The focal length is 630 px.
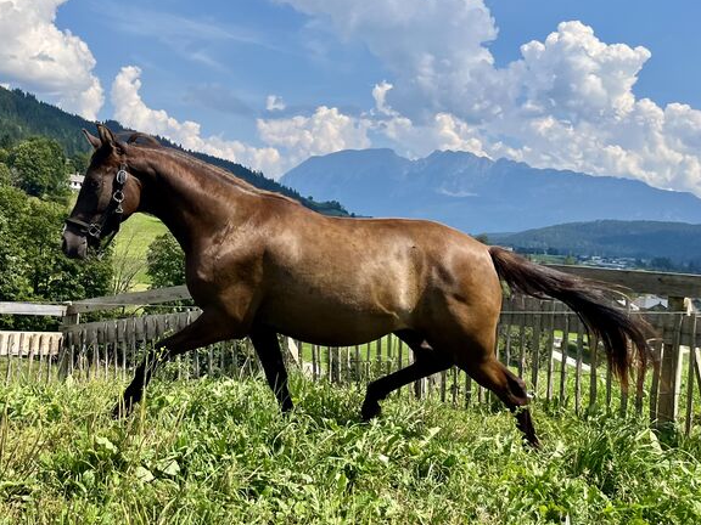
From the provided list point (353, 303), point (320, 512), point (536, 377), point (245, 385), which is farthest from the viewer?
point (536, 377)

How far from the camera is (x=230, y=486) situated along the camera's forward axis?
3.40 m

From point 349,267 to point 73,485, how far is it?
234 cm

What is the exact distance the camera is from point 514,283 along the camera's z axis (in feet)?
17.8

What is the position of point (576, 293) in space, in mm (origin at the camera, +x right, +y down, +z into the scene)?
(1978, 272, 5588)

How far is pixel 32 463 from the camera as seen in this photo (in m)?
3.56

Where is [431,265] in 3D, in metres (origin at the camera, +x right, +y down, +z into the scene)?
(0.63, 0.02, 4.97)

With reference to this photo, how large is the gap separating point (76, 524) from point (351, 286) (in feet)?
8.10

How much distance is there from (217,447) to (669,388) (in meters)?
4.49

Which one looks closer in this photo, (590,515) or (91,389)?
(590,515)

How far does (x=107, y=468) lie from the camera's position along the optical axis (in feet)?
11.4

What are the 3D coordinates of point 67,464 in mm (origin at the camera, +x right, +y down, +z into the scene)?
(-1576, 1128, 3491)

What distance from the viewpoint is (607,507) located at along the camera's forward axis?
11.5 ft

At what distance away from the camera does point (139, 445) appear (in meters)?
3.54

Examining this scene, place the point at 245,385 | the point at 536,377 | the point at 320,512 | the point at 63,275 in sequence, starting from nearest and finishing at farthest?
the point at 320,512, the point at 245,385, the point at 536,377, the point at 63,275

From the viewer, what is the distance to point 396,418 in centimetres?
491

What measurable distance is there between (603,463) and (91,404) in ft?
12.1

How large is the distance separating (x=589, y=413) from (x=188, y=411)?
3941 mm

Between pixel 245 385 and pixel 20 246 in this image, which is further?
pixel 20 246

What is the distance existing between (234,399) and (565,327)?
12.1 ft

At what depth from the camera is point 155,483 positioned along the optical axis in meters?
3.41

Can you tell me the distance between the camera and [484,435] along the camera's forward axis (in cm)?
504

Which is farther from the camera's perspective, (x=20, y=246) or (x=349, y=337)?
(x=20, y=246)
